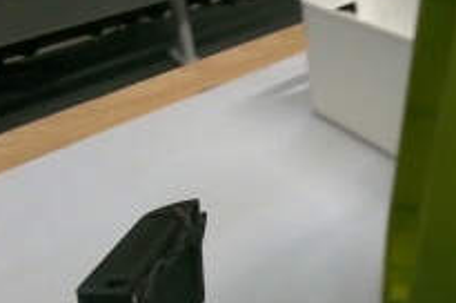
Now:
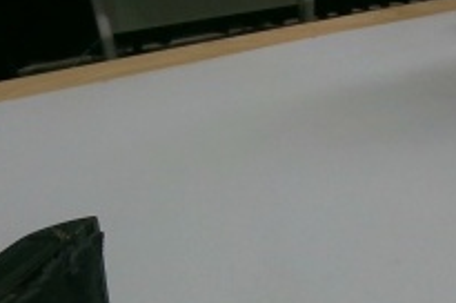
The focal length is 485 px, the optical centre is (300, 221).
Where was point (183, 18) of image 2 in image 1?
[37, 32]
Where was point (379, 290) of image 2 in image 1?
out of view
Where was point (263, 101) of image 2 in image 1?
out of view
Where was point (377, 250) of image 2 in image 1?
out of view
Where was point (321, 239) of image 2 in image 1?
out of view
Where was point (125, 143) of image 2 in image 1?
out of view
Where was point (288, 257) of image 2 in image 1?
out of view
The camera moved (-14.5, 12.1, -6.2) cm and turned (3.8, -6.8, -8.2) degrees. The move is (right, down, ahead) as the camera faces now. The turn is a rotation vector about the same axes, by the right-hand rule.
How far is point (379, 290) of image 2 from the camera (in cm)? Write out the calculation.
Same point in image 1: out of view, so can't triangulate
Depth ~ 21.6 cm
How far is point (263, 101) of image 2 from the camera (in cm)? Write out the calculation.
Same point in image 1: out of view, so can't triangulate
Depth ~ 36.1 cm
